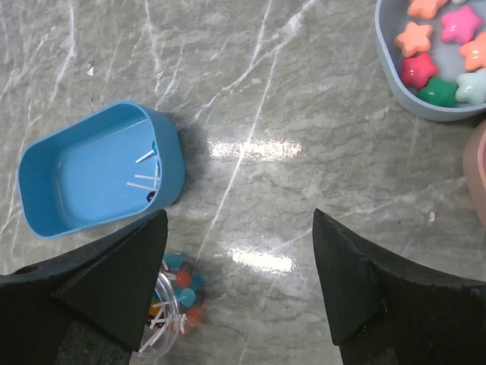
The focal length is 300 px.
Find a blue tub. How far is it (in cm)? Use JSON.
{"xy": [74, 172], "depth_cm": 34.0}
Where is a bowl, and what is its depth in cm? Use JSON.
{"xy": [392, 18], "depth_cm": 20.3}
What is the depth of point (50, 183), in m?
0.343
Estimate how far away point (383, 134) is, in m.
0.224
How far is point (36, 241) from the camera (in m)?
0.373
